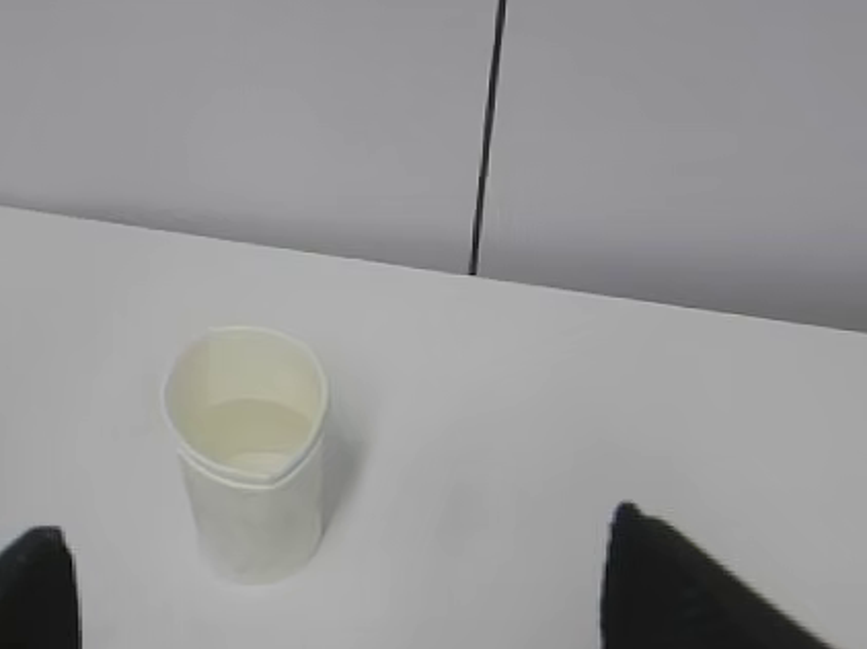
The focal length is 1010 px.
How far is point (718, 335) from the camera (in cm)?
53.8
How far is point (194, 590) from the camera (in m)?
0.427
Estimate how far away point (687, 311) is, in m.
0.551
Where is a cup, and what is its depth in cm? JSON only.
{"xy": [247, 387], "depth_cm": 43.0}
